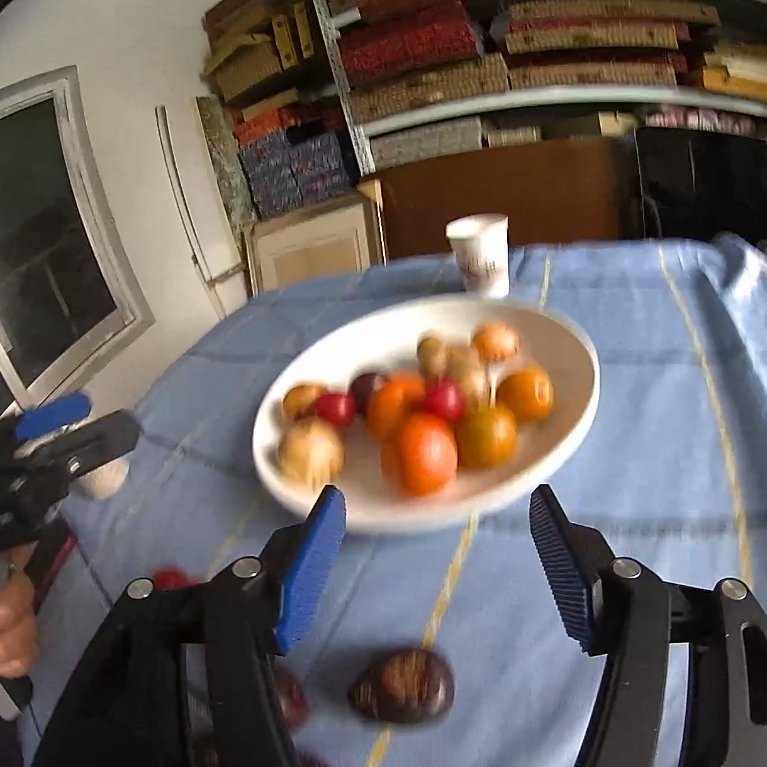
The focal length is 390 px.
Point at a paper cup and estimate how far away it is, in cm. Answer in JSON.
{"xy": [476, 239], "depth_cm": 40.0}
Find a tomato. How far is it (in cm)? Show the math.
Position in the image: (421, 455)
Endpoints: (395, 486), (448, 427)
Size in the image = √((448 − 395)² + (486 − 427)²) = 79 px
Actual size ≈ 4.3 cm
Distance = focal length × actual size / size in the image = 390 × 4.3 / 79 = 21.2 cm
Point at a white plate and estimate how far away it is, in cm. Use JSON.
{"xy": [379, 341], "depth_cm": 36.6}
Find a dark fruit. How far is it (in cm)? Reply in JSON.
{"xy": [410, 685], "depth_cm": 12.6}
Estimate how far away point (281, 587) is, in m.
0.070
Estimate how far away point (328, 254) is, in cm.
132.1
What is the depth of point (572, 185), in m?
1.013
